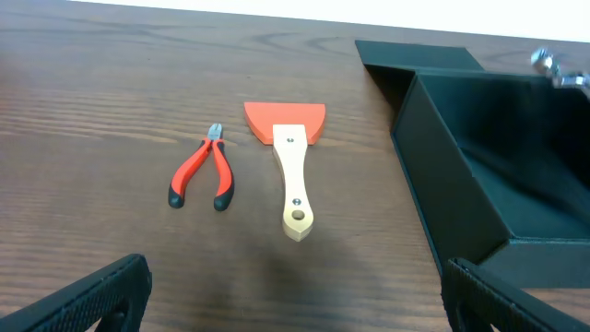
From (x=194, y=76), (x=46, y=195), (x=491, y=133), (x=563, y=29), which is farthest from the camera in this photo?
(x=563, y=29)

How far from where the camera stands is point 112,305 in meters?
0.077

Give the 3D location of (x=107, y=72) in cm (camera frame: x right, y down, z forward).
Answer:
(-24.7, -12.2, 38.4)

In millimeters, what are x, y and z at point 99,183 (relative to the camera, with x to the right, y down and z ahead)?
(-178, 15, 266)

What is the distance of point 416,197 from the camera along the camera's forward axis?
282 mm

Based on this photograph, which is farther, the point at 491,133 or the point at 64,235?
the point at 491,133

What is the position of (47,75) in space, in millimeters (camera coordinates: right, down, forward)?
(-311, -114, 368)

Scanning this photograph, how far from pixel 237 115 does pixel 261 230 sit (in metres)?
0.153

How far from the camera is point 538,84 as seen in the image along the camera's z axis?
29.3 centimetres

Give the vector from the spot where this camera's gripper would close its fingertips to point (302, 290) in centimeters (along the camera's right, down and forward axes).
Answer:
(0.5, 5.7, 12.3)

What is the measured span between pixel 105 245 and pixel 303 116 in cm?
22.0

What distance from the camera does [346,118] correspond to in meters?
0.361

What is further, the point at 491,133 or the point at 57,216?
the point at 491,133

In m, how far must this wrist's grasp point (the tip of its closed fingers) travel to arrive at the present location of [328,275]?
0.143

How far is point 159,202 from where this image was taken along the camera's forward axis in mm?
258

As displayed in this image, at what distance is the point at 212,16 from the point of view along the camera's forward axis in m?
0.525

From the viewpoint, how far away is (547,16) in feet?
1.832

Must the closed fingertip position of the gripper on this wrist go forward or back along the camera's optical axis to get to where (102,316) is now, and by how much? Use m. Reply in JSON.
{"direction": "back", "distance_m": 0.021}

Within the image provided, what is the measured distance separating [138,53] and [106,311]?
435 millimetres

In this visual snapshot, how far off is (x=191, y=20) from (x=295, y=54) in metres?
0.201

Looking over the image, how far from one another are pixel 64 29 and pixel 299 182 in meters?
0.458

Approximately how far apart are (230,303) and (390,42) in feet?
1.574

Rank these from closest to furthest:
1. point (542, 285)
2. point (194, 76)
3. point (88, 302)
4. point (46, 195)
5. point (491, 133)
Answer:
1. point (88, 302)
2. point (542, 285)
3. point (46, 195)
4. point (491, 133)
5. point (194, 76)

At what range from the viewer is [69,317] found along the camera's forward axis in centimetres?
6.3

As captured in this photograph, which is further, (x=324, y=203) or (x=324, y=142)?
(x=324, y=142)

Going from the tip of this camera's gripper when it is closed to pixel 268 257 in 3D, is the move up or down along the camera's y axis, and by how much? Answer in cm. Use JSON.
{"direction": "down", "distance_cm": 3.7}

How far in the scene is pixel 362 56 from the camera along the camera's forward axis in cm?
46.9
